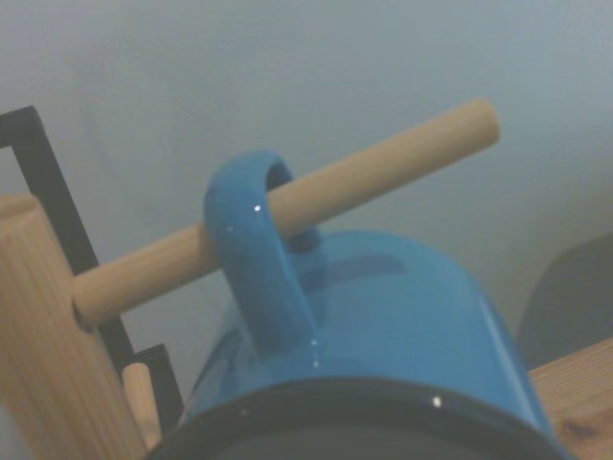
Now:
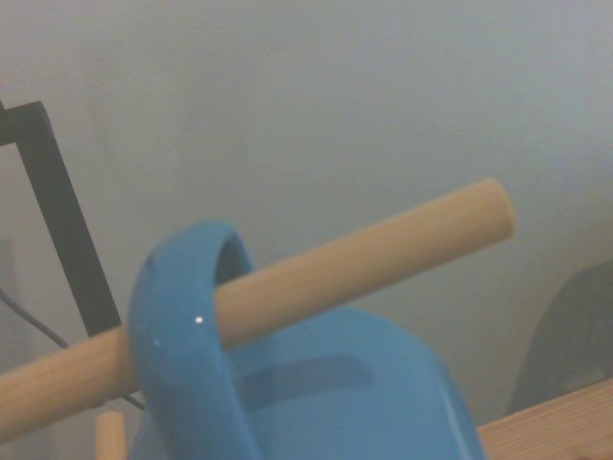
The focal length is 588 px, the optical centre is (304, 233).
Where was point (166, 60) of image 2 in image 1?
[152, 61]
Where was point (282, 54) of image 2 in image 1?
[264, 50]
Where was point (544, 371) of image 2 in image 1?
[536, 350]
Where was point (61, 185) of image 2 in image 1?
[56, 184]
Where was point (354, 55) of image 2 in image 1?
[334, 48]
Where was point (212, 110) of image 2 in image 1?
[199, 107]
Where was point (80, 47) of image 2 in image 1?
[69, 51]
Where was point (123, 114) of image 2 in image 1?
[112, 115]
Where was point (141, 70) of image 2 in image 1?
[128, 71]
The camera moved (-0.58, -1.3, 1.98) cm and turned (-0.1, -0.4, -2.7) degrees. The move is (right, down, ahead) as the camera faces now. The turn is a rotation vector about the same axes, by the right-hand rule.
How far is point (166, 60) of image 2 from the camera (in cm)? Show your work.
In image 1: (152, 61)
Lens distortion: small
Corrected for the turn = (152, 61) rotated by (0.1, 0.4, 2.7) degrees = (165, 53)
Disparity in y = 53 − 60 = -7 px, too small to triangulate
Estimated depth ≈ 55.1 cm
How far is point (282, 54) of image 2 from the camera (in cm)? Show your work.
In image 1: (264, 50)
Lens distortion: small
Corrected for the turn = (264, 50) rotated by (0.1, 0.4, 2.7) degrees = (277, 47)
Disparity in y = 47 − 54 = -7 px, too small to triangulate
Estimated depth ≈ 57.7 cm
